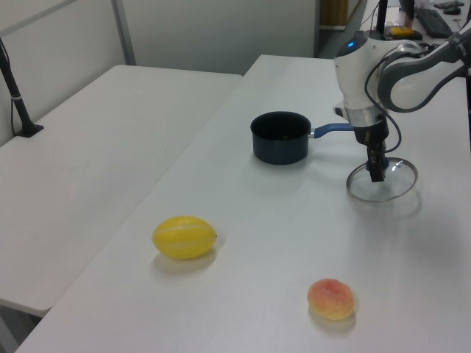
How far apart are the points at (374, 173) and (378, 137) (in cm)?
9.3
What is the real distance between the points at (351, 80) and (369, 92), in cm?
4.8
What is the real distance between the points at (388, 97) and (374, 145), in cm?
18.7
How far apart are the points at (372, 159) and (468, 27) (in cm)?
33.7
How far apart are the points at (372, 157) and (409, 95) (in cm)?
22.1
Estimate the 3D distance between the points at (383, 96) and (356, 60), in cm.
9.9
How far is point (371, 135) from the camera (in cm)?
100.7
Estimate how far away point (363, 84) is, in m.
0.929
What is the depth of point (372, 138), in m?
1.011
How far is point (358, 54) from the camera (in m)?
0.899
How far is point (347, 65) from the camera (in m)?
0.915
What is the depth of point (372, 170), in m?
1.040
